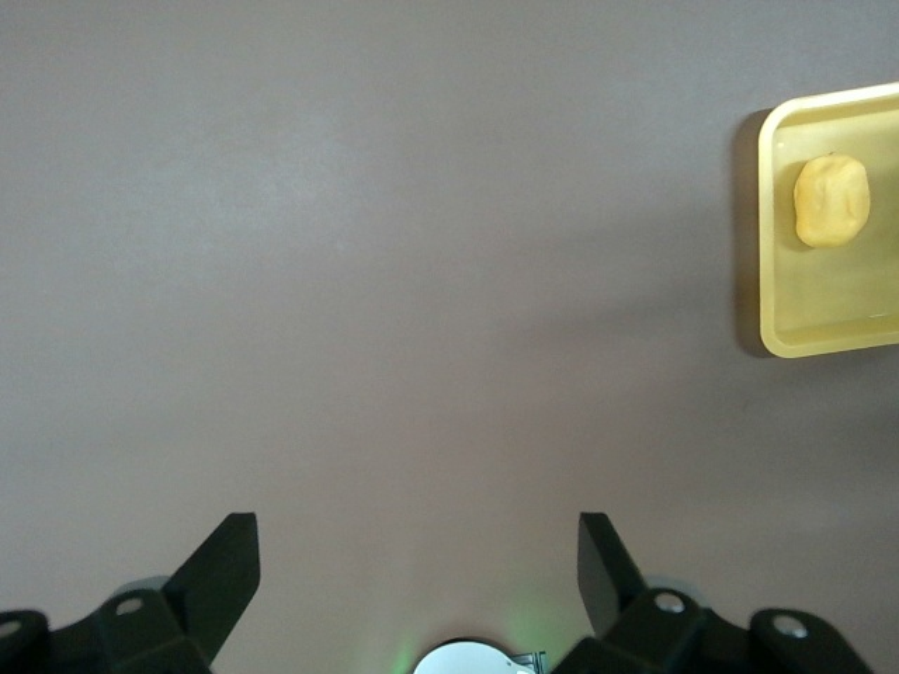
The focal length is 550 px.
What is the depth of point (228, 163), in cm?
56.6
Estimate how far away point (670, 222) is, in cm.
57.2
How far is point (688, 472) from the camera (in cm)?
64.0
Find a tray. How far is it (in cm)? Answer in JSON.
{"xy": [785, 332], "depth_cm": 59.4}
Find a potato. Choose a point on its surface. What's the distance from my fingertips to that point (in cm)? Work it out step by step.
Where the fingertips would meet: pixel (419, 548), depth ≈ 16.4 cm
Potato: pixel (830, 201), depth ≈ 53.0 cm
Forward = object depth - fingertip depth = 53.0 - 16.4 = 36.6 cm
Right of the fingertips ≈ 38.1 cm
Down from the fingertips ≈ -20.1 cm
Total distance = √(forward² + right² + down²) = √(36.6² + 38.1² + (-20.1)²) = 56.5 cm
